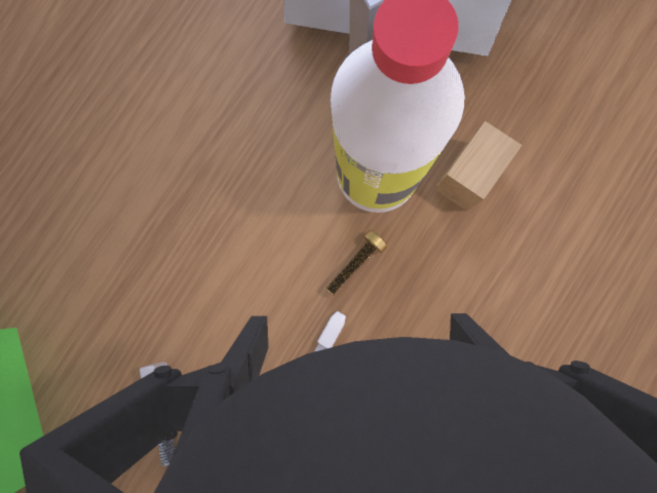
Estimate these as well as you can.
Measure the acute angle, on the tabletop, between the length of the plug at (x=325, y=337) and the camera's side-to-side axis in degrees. 61 degrees
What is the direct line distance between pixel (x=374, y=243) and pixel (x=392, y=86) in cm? 15.3 cm
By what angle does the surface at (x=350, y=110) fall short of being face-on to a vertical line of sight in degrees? 62 degrees
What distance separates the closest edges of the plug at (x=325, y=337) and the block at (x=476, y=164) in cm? 12.1 cm
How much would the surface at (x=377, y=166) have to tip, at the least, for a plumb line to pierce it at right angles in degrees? 90 degrees
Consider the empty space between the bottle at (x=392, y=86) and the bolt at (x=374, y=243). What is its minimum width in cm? 1.6 cm
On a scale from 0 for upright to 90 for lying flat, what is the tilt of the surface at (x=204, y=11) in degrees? 90 degrees
